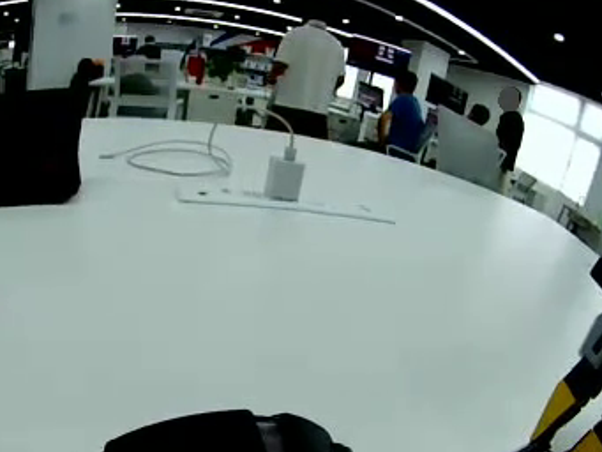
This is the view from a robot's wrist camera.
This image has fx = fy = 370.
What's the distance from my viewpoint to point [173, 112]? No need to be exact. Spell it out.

two thousand eight hundred eighty-two millimetres

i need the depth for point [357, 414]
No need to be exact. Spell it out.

one hundred eighty-nine millimetres

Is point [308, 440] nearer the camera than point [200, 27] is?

yes

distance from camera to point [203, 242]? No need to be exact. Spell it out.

three hundred thirty millimetres

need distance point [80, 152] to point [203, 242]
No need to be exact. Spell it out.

three hundred sixty-six millimetres

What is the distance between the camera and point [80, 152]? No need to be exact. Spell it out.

five hundred thirty-five millimetres

